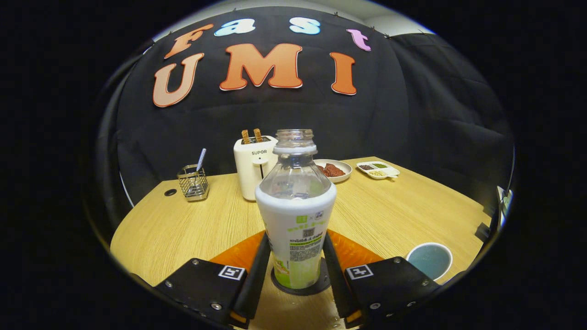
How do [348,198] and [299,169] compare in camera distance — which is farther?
[348,198]

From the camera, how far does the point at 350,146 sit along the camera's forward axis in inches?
29.78

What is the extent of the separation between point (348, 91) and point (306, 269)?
810mm

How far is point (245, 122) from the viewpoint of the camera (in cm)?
54.7

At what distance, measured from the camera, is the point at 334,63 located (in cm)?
55.0

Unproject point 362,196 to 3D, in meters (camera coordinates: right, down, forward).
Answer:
(0.180, 0.082, 0.385)

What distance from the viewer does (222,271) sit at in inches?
2.44

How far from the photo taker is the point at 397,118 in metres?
0.800

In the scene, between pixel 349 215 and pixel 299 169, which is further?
pixel 349 215

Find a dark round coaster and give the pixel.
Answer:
(321,285)

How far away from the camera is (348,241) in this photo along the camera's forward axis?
0.372 ft

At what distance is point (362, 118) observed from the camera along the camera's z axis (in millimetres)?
719

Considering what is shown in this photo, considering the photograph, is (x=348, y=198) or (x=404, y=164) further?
(x=404, y=164)

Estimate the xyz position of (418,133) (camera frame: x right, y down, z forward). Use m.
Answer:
(0.904, -0.319, 0.810)

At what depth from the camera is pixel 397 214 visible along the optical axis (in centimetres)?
29.4

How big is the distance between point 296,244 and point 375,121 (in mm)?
897

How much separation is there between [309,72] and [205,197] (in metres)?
0.697

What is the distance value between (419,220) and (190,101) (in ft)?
2.927
